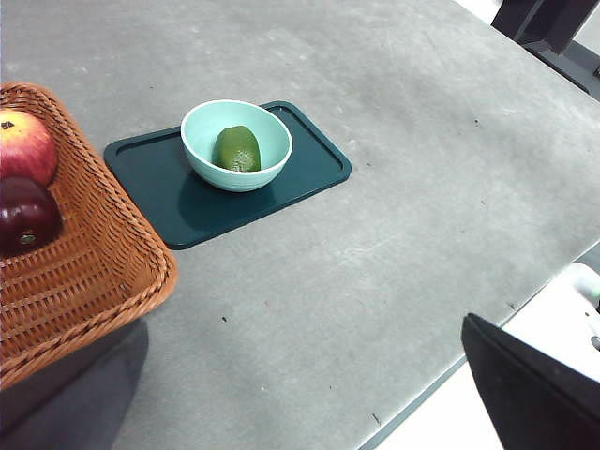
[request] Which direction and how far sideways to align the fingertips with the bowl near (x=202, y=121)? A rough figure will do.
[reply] 5 inches to the left
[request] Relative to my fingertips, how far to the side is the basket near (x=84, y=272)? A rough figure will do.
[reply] 8 inches to the left
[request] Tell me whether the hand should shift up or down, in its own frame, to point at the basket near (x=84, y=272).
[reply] down
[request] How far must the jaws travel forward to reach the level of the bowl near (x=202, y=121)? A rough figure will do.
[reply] 15 inches
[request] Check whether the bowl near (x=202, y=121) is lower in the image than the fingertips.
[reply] no
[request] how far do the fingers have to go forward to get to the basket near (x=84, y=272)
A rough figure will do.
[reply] 9 inches
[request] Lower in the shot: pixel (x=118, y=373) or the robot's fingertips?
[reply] pixel (x=118, y=373)
